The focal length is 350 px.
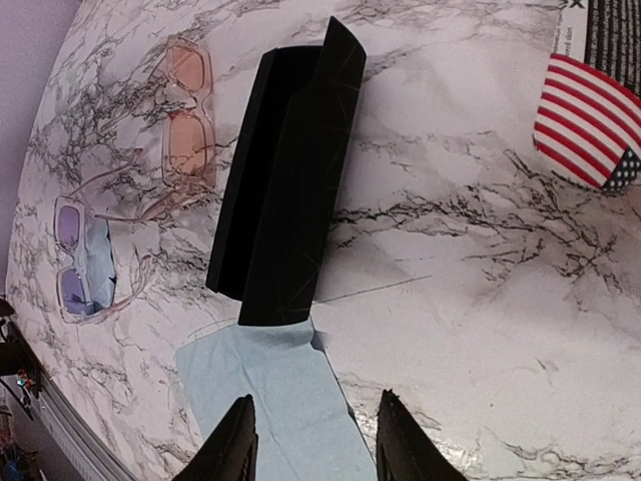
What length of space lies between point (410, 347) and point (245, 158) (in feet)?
0.470

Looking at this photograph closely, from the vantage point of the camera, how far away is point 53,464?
0.408 meters

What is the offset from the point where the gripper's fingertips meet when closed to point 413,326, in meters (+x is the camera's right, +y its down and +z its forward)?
(0.054, -0.004, 0.085)

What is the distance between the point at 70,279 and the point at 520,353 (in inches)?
18.18

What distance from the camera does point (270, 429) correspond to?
21.2 centimetres

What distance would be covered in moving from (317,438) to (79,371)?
1.087 ft

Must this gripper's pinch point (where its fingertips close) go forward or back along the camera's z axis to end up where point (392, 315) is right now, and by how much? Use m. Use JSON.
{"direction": "forward", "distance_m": 0.091}

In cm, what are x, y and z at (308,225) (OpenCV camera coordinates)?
(-0.2, -0.6, 17.6)

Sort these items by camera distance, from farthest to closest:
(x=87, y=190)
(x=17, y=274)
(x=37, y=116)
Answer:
1. (x=37, y=116)
2. (x=17, y=274)
3. (x=87, y=190)

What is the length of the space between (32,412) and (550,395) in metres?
0.766

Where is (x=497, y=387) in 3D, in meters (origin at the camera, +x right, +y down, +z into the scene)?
(0.098, 0.079, 0.154)

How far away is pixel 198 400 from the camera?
0.801 feet

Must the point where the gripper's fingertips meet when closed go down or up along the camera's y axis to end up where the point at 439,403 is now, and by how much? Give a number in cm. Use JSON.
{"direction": "down", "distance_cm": 3.9}

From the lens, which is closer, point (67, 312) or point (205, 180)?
point (205, 180)

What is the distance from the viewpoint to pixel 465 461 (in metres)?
0.155

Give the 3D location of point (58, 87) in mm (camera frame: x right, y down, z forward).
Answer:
(-473, -280, 482)

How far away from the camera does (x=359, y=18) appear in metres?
0.211

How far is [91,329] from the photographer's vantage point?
0.328m

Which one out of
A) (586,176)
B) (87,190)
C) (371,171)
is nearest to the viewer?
(586,176)

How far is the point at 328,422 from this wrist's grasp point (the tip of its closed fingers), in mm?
119

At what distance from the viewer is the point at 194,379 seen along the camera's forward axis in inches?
9.75

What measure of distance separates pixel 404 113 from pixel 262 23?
15.6 centimetres

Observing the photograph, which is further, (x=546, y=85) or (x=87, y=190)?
(x=87, y=190)

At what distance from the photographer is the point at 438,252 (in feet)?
0.581

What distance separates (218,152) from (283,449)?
0.729 ft

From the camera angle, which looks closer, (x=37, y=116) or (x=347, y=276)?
(x=347, y=276)

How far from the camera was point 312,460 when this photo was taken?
0.196 metres
